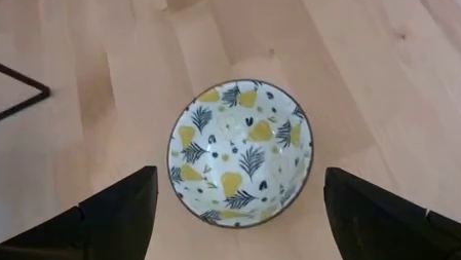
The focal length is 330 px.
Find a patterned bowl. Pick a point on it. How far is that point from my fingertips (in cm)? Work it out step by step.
Where the fingertips would meet: at (242, 184), depth: about 11.0 cm
Patterned bowl: at (241, 139), depth: about 31.3 cm
Ahead = object depth - fingertip depth = 31.3 - 11.0 = 20.3 cm
Right of the fingertips: about 1.8 cm
Down from the fingertips: about -0.7 cm
Total distance = sqrt(ahead^2 + right^2 + down^2) = sqrt(20.3^2 + 1.8^2 + (-0.7)^2) = 20.4 cm
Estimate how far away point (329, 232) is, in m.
0.275
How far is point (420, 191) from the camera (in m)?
0.263
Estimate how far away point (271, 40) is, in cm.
34.9
